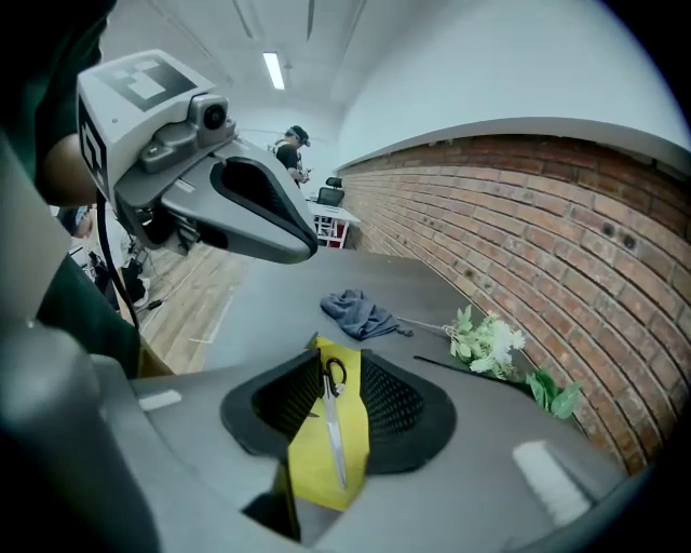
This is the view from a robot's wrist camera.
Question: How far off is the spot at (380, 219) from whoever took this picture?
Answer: Roughly 142.6 centimetres

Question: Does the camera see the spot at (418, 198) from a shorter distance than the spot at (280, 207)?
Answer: No

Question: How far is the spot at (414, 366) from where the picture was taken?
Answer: Roughly 28.0 centimetres

